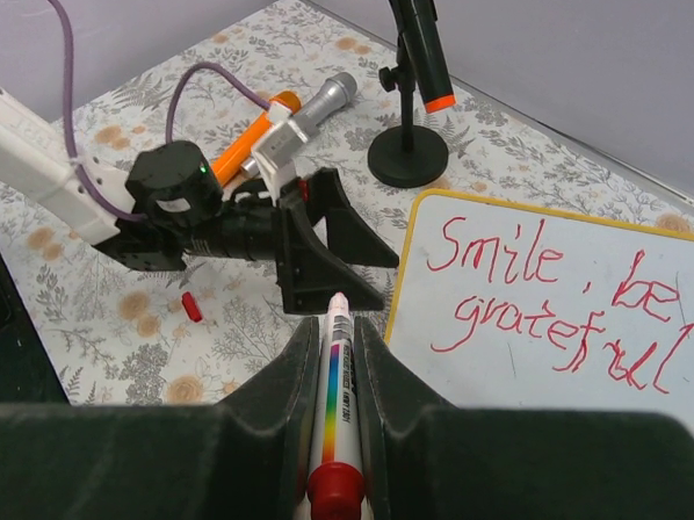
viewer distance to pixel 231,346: 528 millimetres
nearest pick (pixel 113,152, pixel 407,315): Pixel 407,315
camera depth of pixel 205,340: 537 millimetres
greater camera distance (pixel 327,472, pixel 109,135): Pixel 109,135
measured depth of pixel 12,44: 744 millimetres
